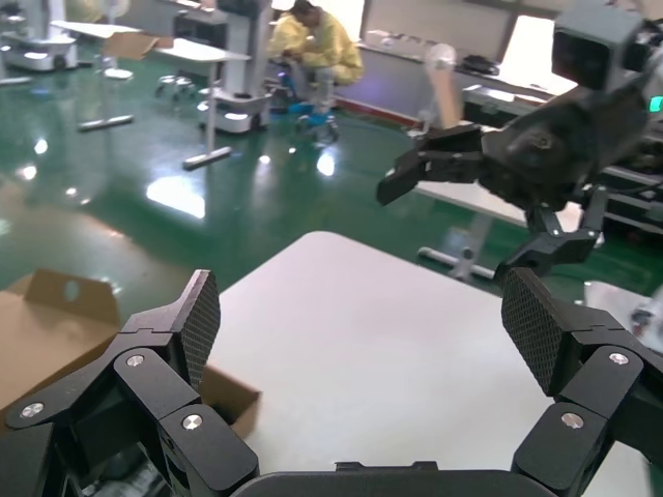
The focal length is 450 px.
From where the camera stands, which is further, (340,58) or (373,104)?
(373,104)

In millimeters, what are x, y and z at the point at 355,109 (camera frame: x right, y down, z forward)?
(267, -1541, 5005)

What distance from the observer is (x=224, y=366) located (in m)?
0.559

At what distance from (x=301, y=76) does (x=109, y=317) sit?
3716 millimetres

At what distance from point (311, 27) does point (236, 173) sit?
141.6 centimetres

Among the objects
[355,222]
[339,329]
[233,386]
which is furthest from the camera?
[355,222]

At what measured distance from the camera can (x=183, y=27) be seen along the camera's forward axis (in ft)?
11.153

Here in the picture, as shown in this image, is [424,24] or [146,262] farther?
[424,24]

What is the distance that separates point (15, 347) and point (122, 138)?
3140mm

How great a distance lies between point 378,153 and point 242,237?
6.723ft

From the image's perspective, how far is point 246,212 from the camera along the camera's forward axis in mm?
2543

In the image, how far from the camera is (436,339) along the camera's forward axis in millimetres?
672

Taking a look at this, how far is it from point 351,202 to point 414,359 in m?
2.331

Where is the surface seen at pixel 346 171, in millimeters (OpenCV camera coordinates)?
(112, -586, 3440)

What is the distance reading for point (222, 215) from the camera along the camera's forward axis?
246.0 cm

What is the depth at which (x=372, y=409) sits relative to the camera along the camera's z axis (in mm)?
534

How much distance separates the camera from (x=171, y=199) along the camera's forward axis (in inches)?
99.68

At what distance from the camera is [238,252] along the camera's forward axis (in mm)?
2163

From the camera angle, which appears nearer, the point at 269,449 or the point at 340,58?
the point at 269,449

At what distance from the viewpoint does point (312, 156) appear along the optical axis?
3.599 meters

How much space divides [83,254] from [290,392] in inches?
68.72

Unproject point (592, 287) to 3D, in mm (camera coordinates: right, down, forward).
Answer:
(1098, 164, 1897)

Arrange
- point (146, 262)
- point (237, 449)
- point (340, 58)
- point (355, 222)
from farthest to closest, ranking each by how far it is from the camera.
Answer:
point (340, 58)
point (355, 222)
point (146, 262)
point (237, 449)
